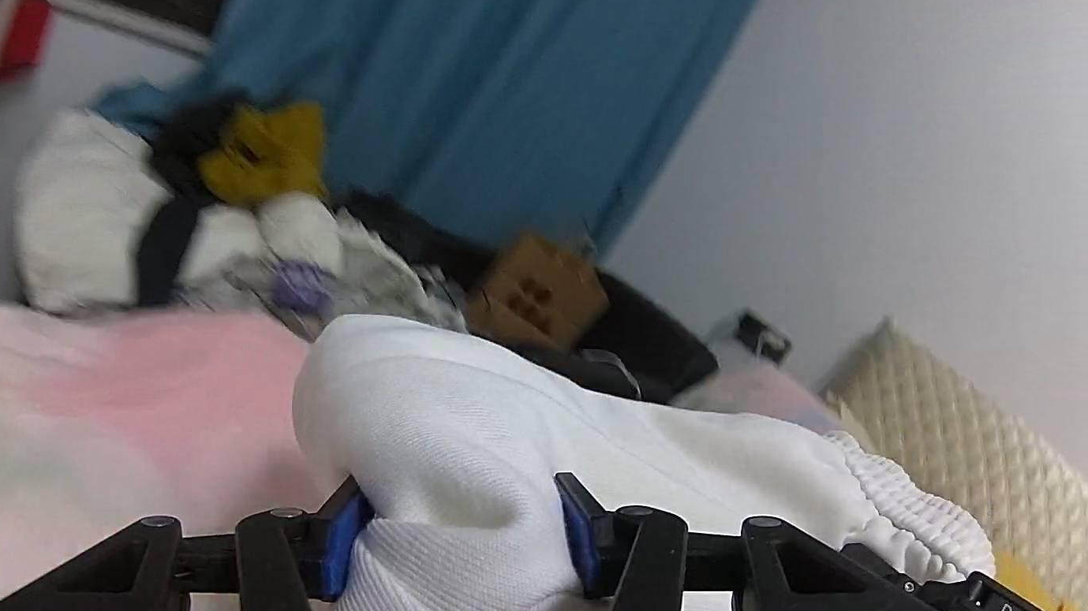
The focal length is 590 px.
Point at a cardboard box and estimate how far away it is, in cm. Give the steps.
Location: (536, 292)
Edge pixels: (490, 269), (584, 331)
Apparent span = √((584 − 490)² + (331 − 269)²) = 113 px
Physical span ≈ 29.6 cm
Distance = focal length × physical span ÷ apparent span = 590 × 29.6 ÷ 113 = 154.5 cm
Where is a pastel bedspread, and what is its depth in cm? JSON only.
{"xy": [24, 426], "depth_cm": 31.8}
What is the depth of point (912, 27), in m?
1.111
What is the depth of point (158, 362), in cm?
42.9
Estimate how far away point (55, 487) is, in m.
0.302
